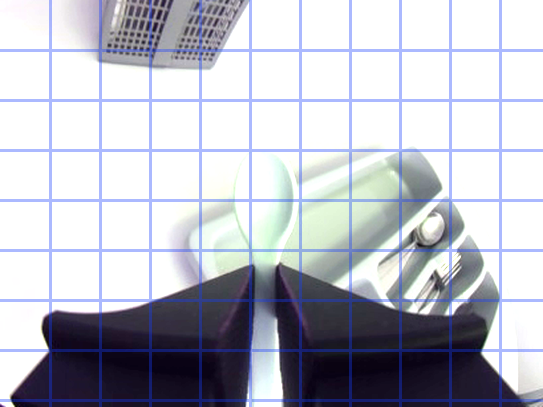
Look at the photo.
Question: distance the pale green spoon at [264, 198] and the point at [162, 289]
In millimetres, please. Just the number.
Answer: 134

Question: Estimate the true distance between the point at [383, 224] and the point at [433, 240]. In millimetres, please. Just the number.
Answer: 91

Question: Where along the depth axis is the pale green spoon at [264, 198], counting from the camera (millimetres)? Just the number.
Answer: 109

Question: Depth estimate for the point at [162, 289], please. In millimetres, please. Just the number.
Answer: 200

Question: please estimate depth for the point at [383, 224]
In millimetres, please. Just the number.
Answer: 354

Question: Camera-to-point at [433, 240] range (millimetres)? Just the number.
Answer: 372

